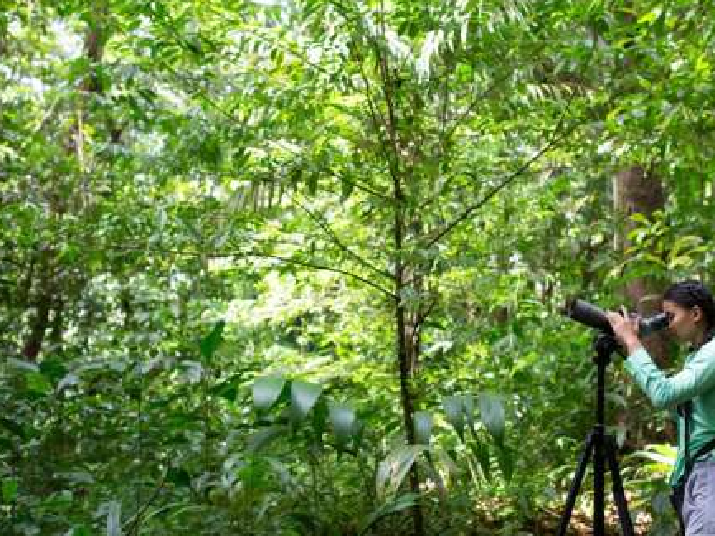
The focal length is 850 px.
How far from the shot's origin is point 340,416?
2.63m

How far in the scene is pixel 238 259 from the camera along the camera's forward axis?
12.8 feet

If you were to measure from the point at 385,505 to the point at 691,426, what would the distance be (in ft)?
3.73

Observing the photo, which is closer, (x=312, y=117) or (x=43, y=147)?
(x=312, y=117)

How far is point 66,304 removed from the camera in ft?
23.0

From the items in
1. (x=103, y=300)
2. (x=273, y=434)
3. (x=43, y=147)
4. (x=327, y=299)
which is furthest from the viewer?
(x=103, y=300)

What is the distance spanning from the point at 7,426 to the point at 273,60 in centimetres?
179

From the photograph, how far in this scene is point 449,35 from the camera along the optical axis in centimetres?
314

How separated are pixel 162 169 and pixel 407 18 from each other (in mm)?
1501

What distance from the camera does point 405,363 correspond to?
3528 mm

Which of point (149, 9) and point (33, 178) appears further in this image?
point (33, 178)

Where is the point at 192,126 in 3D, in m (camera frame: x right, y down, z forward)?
(-0.70, -0.61, 3.68)

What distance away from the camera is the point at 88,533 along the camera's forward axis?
102 inches

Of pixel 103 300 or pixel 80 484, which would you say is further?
pixel 103 300

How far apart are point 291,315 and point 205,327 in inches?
31.9

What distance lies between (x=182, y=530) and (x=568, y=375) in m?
2.47

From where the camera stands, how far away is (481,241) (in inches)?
161

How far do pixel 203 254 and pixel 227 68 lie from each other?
48.1 inches

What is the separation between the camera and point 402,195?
3.53 m

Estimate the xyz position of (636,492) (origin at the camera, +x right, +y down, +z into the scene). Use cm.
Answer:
(154, 124, 460)

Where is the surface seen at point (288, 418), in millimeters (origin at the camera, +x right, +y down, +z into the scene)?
(-234, 510, 2909)

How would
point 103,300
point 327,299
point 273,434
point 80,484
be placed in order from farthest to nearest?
point 103,300 → point 327,299 → point 80,484 → point 273,434

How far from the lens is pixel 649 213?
18.0 ft
